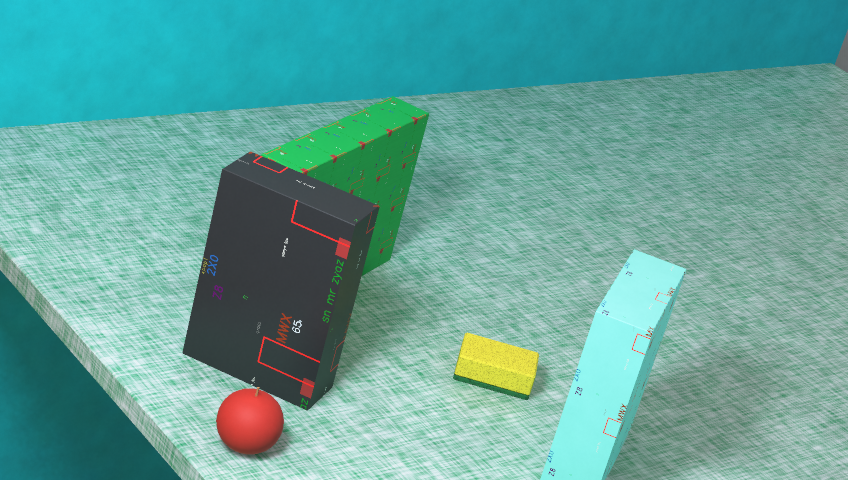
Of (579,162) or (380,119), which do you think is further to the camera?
(579,162)

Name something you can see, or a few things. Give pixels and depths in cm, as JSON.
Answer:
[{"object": "sponge", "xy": [496, 366], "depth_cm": 213.6}]

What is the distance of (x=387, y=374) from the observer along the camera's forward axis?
6.974 ft

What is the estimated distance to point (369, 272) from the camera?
2326 mm

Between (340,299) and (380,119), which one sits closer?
(340,299)

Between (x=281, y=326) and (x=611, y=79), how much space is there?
1252mm

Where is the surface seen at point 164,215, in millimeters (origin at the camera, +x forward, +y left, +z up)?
(2326, 319, 30)

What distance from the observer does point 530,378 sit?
213.6cm

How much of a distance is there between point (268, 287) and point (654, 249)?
0.76 metres

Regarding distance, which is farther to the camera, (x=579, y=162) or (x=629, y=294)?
(x=579, y=162)

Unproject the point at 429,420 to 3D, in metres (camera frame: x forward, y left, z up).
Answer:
(2.063, -0.006, -0.197)

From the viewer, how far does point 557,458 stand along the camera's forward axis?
78.00 inches

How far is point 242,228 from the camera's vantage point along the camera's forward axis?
6.471 ft

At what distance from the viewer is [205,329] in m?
2.04

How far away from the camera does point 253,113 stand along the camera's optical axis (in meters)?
2.65

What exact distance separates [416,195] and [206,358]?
0.58 meters

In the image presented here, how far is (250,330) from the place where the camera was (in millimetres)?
2013

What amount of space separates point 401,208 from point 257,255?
0.38m
